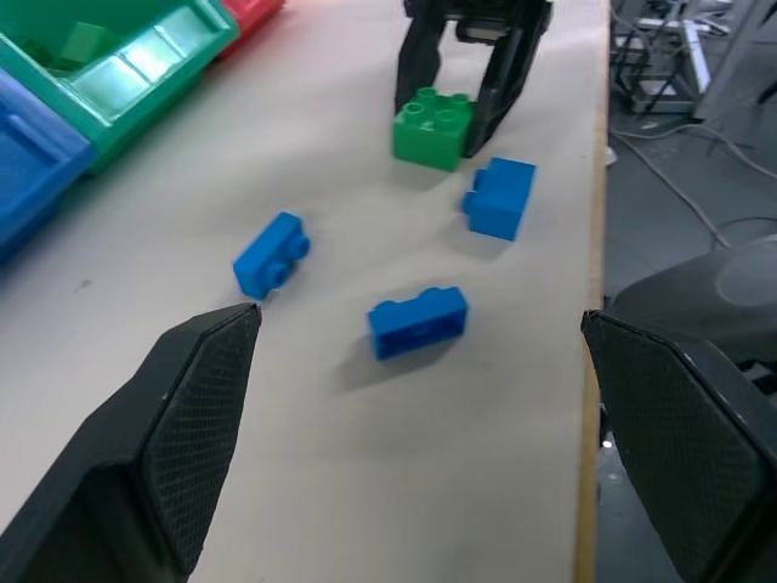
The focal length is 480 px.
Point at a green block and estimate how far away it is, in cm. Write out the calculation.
Location: (434, 123)
Edge pixels: (394, 117), (466, 135)
Apparent size = sqrt((466 - 394)^2 + (135 - 117)^2) = 74 px
Real size ≈ 3.4 cm
Distance from the camera = focal length * real size / apparent size = 480 * 3.4 / 74 = 22.1 cm
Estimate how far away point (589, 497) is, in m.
0.130
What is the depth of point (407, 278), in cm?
18.5
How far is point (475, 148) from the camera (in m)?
0.223
